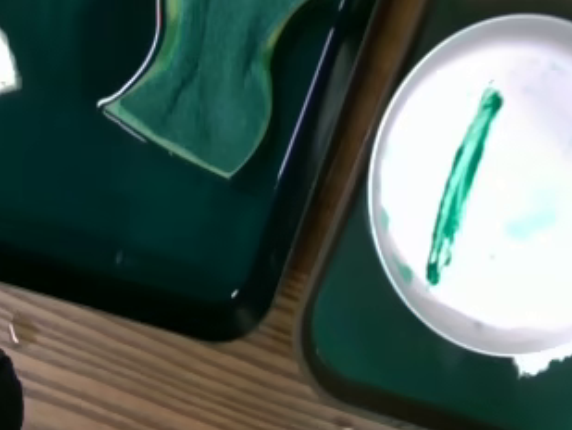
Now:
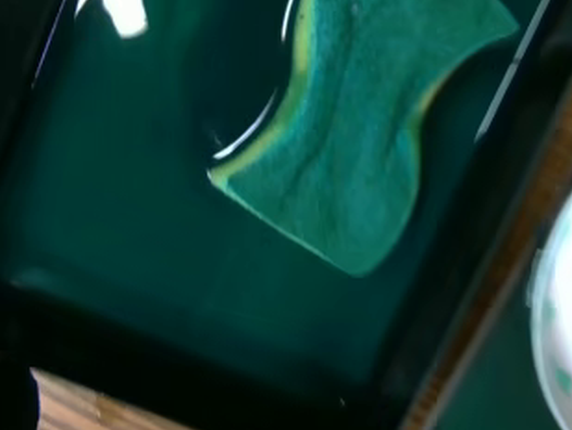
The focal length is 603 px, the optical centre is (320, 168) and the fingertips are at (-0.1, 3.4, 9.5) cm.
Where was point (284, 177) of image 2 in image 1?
[165, 97]
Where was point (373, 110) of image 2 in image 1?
[230, 42]
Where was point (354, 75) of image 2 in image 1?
[214, 18]
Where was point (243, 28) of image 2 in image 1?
out of view
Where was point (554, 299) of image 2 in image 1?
[385, 207]
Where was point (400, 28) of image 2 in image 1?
out of view
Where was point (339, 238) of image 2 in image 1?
[212, 143]
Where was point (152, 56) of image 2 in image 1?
[49, 19]
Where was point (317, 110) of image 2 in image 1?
[187, 43]
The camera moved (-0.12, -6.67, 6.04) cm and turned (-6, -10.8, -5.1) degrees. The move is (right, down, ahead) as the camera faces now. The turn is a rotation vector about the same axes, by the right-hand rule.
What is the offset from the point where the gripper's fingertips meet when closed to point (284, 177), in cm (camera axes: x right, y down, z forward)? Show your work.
In image 1: (165, 97)
Lens distortion: small
Without the rotation = (165, 97) rotated by (6, 10.8, 5.1) degrees = (290, 26)
Disparity in y = 26 - 177 = -151 px
Pixels from centre = 26 - 168 = -142 px
Depth = (focal length × move down - pixels from centre × move ahead) / disparity = (603 × (-6.67) - (-142) × 6.04) / (-151) = (-4022.01 - (-857.68)) / (-151) = -3164.33 / (-151) = 21.0 cm
Right of the camera = (x - centre x) × depth / focal length = (284 - 320) × 21.0 / 603 = -1.3 cm
Down from the camera = (y - centre y) × depth / focal length = (177 - 168) × 21.0 / 603 = 0.3 cm
Offset = (right, down, depth) - fingertips = (-1.3, 0.3, 21.0) - (-0.1, 3.4, 9.5) = (-1.2, -3.1, 11.5) cm
Between the fingers? no
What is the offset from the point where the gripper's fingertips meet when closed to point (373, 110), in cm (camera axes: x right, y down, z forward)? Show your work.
In image 1: (230, 42)
Lens distortion: small
Without the rotation = (230, 42) rotated by (6, 10.8, 5.1) degrees = (358, -27)
Disparity in y = -27 - 110 = -137 px
Pixels from centre = -27 - 168 = -195 px
Depth = (focal length × move down - pixels from centre × move ahead) / disparity = (603 × (-6.67) - (-195) × 6.04) / (-137) = (-4022.01 - (-1177.8)) / (-137) = -2844.21 / (-137) = 20.8 cm
Right of the camera = (x - centre x) × depth / focal length = (373 - 320) × 20.8 / 603 = 1.8 cm
Down from the camera = (y - centre y) × depth / focal length = (110 - 168) × 20.8 / 603 = -2.0 cm
Offset = (right, down, depth) - fingertips = (1.8, -2.0, 20.8) - (-0.1, 3.4, 9.5) = (1.9, -5.4, 11.3) cm
Between the fingers? no
